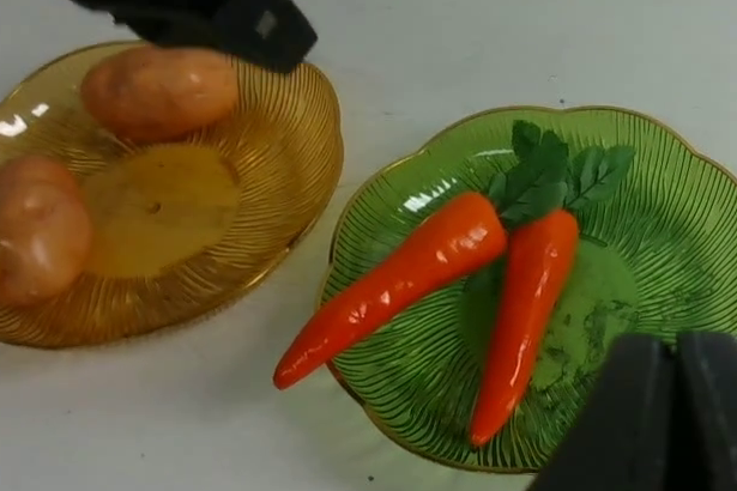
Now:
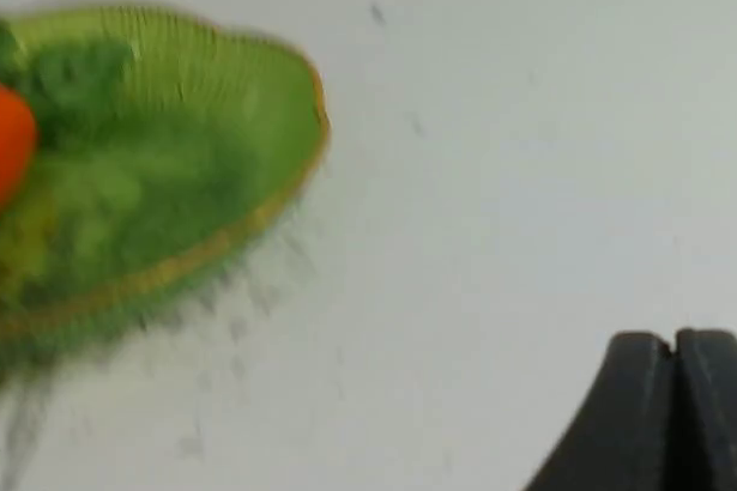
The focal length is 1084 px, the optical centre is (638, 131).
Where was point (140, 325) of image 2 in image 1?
hidden
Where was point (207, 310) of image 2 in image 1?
hidden
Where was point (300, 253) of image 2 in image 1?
hidden
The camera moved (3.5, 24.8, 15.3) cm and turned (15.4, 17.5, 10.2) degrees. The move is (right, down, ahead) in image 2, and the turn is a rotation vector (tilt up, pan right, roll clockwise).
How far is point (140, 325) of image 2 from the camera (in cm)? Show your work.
Same point in image 1: hidden, so can't triangulate
Estimated depth ≈ 36.0 cm
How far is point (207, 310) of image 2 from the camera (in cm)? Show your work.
Same point in image 1: hidden, so can't triangulate
Estimated depth ≈ 36.7 cm
